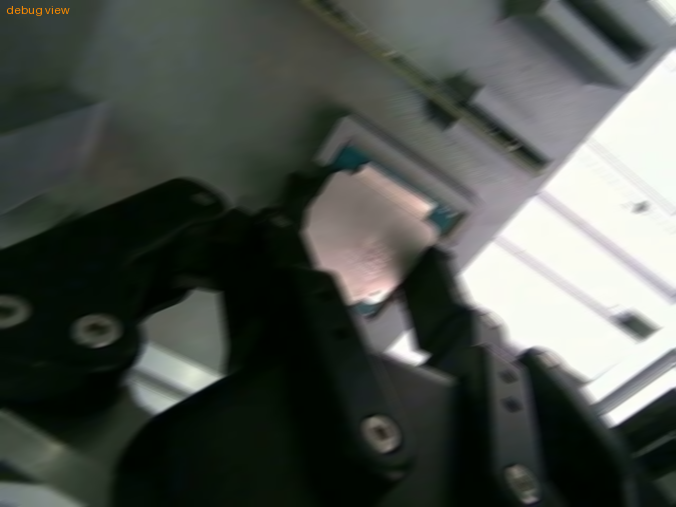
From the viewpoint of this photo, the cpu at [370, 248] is 146 millimetres away.
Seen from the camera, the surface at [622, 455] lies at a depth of 84 millimetres.
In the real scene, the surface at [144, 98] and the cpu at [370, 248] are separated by 91 millimetres, point to point.
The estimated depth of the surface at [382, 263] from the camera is 149 millimetres.
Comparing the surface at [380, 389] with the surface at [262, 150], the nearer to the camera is the surface at [380, 389].
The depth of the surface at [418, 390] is 84 millimetres.
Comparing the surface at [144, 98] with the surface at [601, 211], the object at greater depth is the surface at [601, 211].
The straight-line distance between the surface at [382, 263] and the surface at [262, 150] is 58 millimetres.
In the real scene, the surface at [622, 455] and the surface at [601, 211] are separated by 107 millimetres, point to point.
